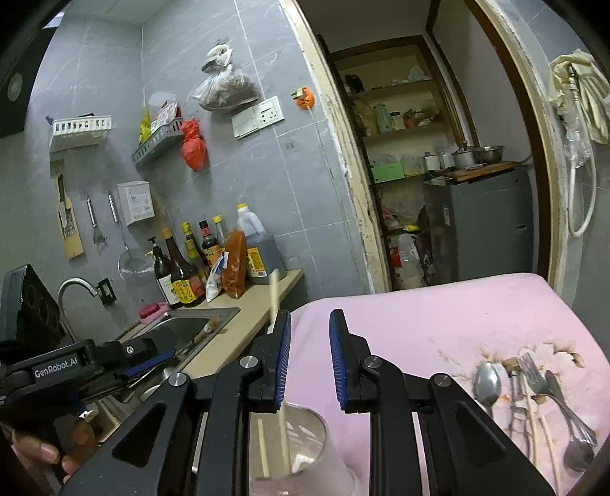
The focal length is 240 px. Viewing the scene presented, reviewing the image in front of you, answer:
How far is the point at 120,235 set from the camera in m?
0.642

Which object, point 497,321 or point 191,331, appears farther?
point 191,331

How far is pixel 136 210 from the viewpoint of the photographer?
2.158ft

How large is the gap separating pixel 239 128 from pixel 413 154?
1.536 meters

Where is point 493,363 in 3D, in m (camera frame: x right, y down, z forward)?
(0.234, 0.133, 0.201)

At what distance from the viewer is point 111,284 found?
58.3 centimetres

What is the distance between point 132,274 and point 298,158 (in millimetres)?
695

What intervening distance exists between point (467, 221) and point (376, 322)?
2.624 ft

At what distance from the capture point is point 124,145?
25.46 inches

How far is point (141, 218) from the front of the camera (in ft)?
2.226

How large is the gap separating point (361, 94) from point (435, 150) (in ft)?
2.462

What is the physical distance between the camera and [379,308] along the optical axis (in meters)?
0.369

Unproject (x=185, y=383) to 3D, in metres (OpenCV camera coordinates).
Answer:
(-0.042, 0.044, 0.065)

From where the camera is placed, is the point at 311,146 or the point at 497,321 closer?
the point at 497,321

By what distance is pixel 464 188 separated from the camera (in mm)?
791

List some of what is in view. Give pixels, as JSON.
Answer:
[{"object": "cup", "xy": [305, 450]}]

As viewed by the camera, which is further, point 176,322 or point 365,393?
point 176,322

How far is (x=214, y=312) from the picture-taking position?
593 mm
